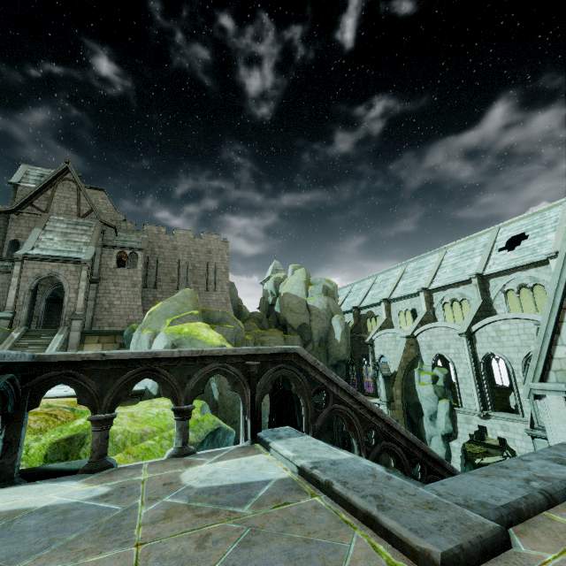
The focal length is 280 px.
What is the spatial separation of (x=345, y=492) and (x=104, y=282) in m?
30.1

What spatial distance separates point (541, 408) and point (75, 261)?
1138 inches

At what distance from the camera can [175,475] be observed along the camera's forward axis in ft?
9.25

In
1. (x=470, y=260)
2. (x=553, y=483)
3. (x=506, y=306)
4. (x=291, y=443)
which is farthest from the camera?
(x=470, y=260)

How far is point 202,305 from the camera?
32188 mm

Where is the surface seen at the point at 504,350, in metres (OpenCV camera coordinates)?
(16.71, 5.10, 21.34)

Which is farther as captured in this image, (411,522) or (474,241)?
(474,241)

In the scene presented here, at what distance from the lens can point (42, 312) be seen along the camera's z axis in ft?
79.5

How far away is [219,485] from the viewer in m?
2.56

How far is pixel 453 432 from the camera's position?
23859mm

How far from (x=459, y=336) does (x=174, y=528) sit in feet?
91.6

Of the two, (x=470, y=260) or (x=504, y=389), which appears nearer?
(x=470, y=260)

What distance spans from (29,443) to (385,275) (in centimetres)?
4299

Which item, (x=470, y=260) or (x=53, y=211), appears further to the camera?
(x=470, y=260)

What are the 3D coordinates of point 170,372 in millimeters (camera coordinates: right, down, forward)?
(-1432, 1140, 3594)

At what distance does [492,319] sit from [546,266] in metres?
5.91

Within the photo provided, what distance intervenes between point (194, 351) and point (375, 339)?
32.9m

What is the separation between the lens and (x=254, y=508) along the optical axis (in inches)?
84.4

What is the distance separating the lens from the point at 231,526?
1920 millimetres

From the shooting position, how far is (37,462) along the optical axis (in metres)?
5.25

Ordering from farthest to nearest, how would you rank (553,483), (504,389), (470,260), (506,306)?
(504,389), (470,260), (506,306), (553,483)

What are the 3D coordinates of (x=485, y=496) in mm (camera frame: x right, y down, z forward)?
(1427, 1508, 1998)

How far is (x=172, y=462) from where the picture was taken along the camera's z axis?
3.17 metres
